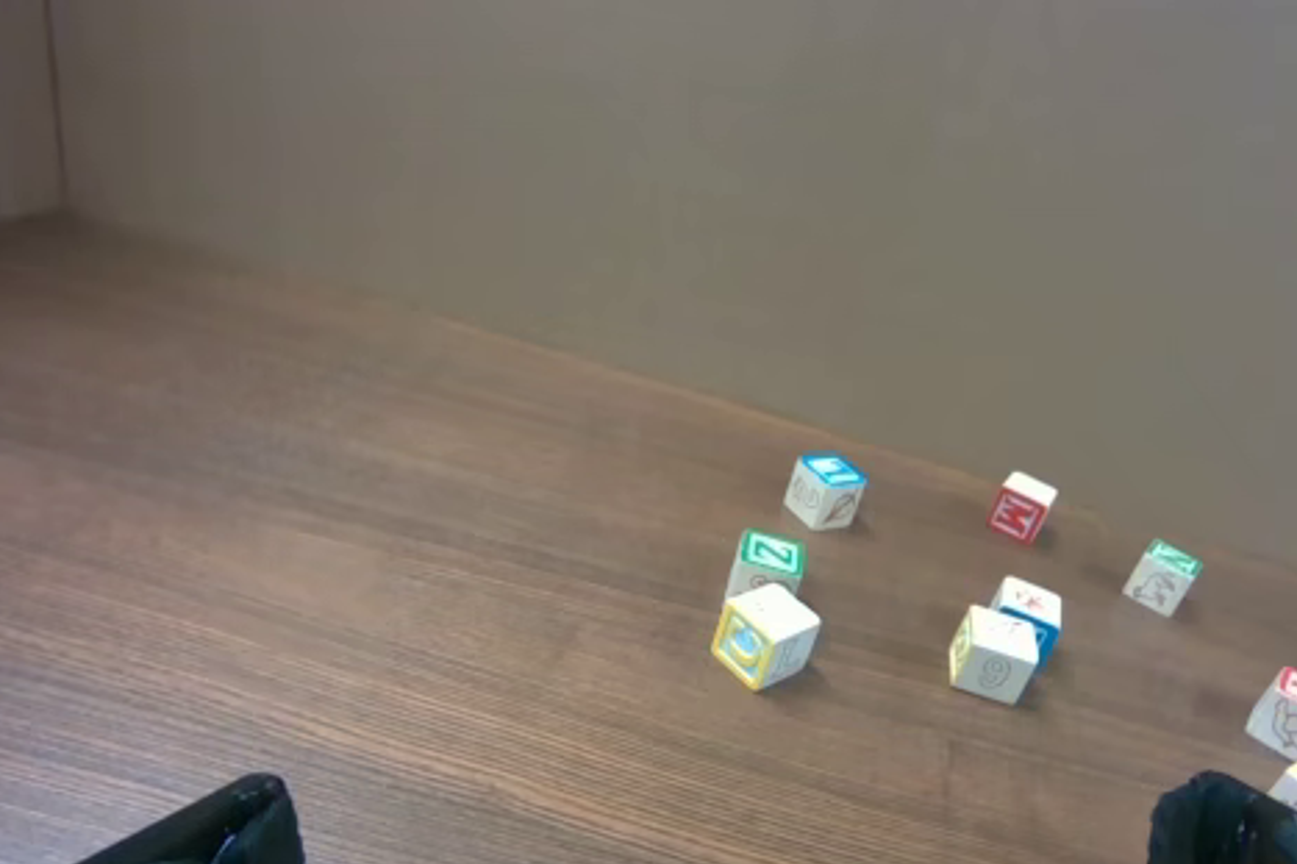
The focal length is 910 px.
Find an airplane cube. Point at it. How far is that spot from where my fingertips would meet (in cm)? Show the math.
Where the fingertips would meet: at (735, 821), depth ≈ 9.5 cm
Airplane cube: at (762, 640), depth ≈ 36.8 cm
Forward = object depth - fingertip depth = 36.8 - 9.5 = 27.3 cm
Right of the fingertips ≈ 0.8 cm
Down from the fingertips ≈ 2.2 cm
Straight-line distance = √(forward² + right² + down²) = √(27.3² + 0.8² + 2.2²) = 27.4 cm
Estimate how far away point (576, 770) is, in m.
0.316
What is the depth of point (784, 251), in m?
0.582
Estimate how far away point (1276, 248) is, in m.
0.540
